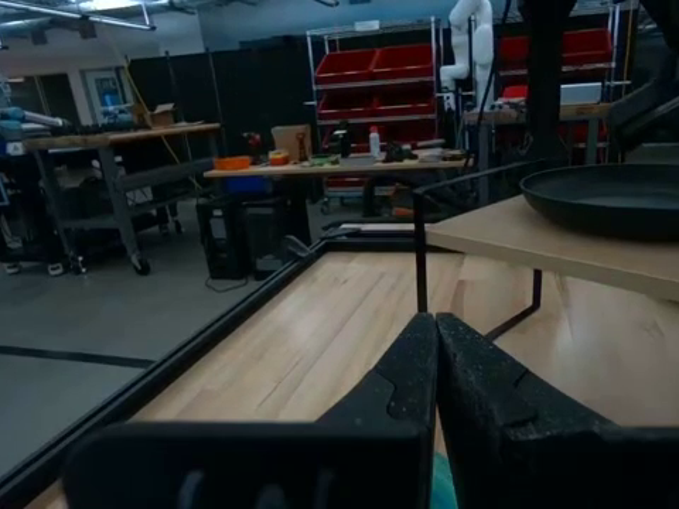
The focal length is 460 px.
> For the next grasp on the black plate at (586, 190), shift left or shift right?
Right
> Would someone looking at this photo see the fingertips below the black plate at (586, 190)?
Yes
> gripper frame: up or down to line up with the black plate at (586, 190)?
Down
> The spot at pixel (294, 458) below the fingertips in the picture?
Yes
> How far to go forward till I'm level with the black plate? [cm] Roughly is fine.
Around 33cm
